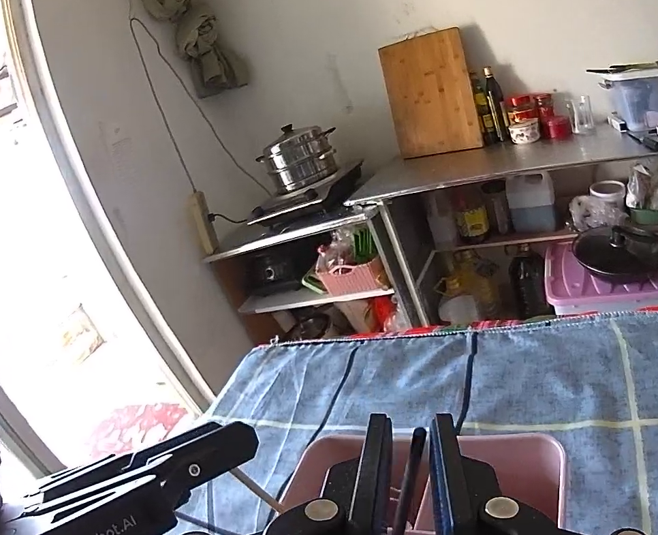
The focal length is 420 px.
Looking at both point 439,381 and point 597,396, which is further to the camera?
point 439,381

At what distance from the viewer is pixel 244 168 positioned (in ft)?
5.877

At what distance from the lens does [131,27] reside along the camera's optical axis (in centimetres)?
131.5

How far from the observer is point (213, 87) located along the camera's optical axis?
1646mm

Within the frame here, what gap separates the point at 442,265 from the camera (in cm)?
154.8

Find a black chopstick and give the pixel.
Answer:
(405, 491)

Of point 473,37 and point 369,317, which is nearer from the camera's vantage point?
point 473,37

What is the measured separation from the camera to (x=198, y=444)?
0.166 meters

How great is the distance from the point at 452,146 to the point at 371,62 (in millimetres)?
453

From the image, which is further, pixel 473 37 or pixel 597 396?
pixel 473 37

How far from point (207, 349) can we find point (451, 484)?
1.587 meters

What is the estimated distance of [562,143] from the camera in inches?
42.33

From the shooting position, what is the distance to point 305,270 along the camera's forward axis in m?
1.557

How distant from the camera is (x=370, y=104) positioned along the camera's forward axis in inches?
60.23

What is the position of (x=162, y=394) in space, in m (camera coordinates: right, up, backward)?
(-0.996, -0.697, -2.234)

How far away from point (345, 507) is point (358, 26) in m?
1.638

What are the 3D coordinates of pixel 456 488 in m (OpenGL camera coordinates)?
(0.025, -0.046, -0.075)

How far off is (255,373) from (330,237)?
35.36 inches
